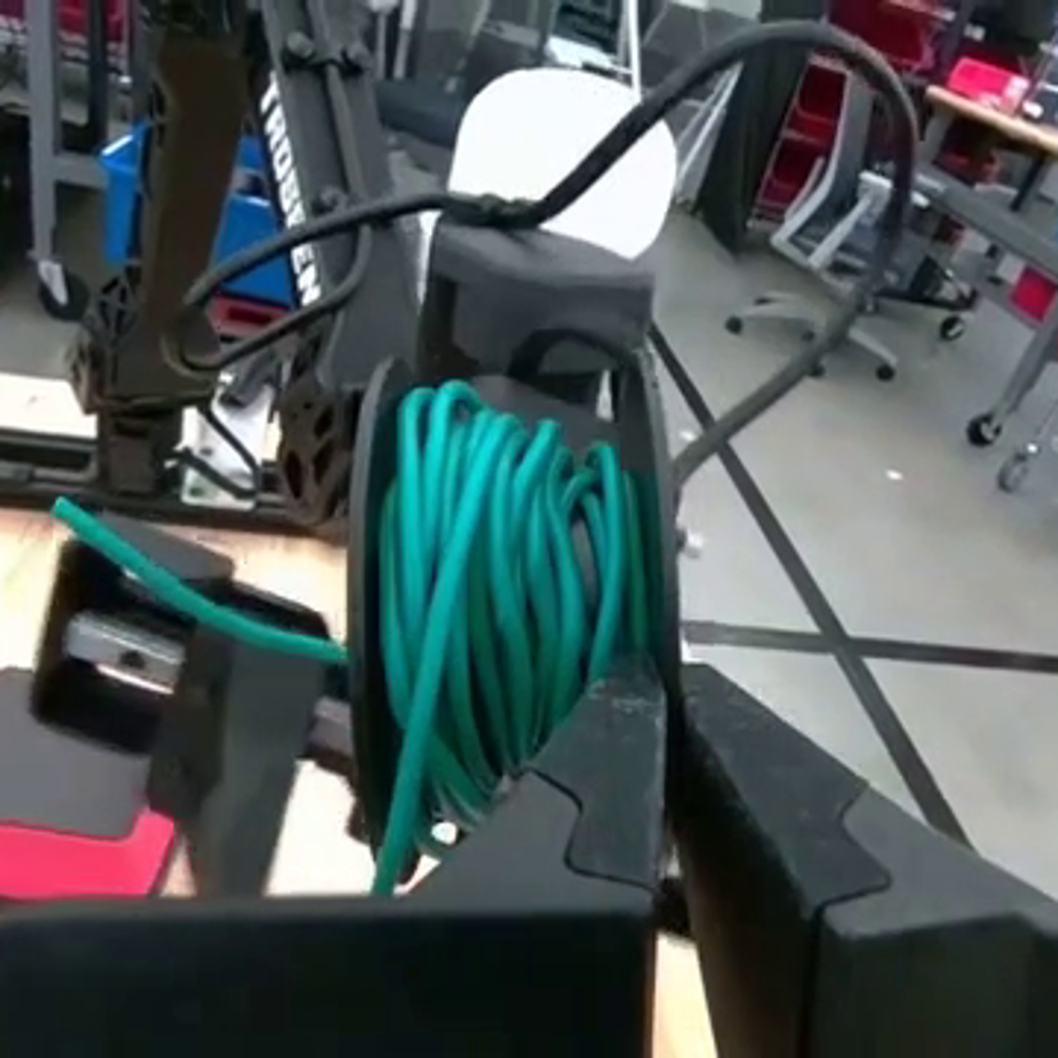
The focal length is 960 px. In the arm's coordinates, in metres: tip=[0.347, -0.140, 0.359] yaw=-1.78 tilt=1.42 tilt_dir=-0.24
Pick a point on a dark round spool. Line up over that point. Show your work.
Dark round spool: at (642, 442)
Spot straight below the gripper: below the picture
Gap right in the picture ≈ -0.008 m
Gap up in the picture ≈ 0.026 m
Picture right, in the arm's axes = (cos(yaw), sin(yaw)) = (cos(-1.78), sin(-1.78)) = (-0.208, -0.978)
Picture up, in the arm's axes = (-sin(yaw), cos(yaw)) = (0.978, -0.208)
Move = gap right × picture right + gap up × picture up = -0.008 × (-0.208, -0.978) + 0.026 × (0.978, -0.208) = (0.027, 0.002) m
New position = tip + move = (0.347, -0.140) + (0.027, 0.002) = (0.374, -0.138) m
Length of the move = √(0.027² + 0.002²) = 0.027 m
Lined up to begin with (within 0.02 m)? 0.027 ≥ 0.02, so no
